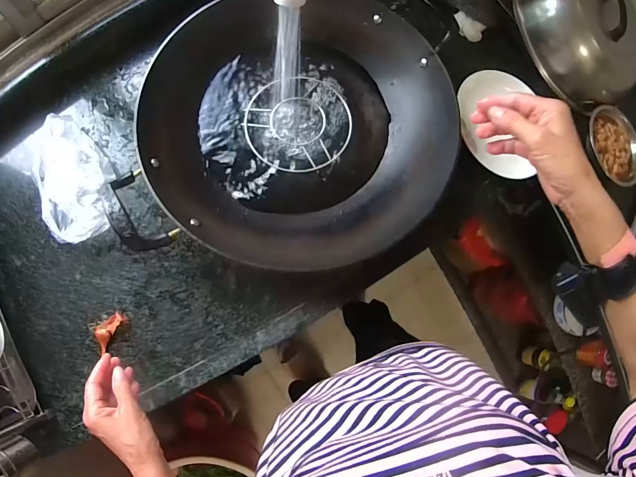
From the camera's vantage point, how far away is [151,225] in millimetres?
534

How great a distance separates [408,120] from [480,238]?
682 millimetres

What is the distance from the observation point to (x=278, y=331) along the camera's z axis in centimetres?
52.7

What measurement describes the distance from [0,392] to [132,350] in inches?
9.80

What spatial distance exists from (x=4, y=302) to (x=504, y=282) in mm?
1271

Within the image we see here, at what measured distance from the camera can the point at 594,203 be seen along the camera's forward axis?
28.7 cm

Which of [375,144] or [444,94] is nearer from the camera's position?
[444,94]

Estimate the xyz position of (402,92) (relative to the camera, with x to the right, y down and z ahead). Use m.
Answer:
(0.134, -0.223, 0.579)

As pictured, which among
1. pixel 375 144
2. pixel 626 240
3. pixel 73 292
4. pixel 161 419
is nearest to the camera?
pixel 626 240

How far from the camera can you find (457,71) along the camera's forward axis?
62.6 cm

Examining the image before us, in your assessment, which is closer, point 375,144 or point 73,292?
point 73,292

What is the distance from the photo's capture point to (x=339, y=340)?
4.448 feet

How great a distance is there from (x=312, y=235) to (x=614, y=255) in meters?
0.367

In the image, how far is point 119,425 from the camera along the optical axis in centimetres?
34.6

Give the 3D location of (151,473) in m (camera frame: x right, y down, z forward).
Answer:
(-0.163, 0.243, 0.329)

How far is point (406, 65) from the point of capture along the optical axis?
1.855 ft

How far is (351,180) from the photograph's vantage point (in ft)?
1.900

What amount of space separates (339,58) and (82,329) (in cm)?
59.2

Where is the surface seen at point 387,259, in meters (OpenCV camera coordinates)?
(0.102, 0.031, 0.583)

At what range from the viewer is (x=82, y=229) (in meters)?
0.492

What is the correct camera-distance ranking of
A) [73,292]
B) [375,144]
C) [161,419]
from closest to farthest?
1. [73,292]
2. [375,144]
3. [161,419]

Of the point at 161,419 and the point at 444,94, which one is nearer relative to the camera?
the point at 444,94

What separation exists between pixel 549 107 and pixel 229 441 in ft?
3.451
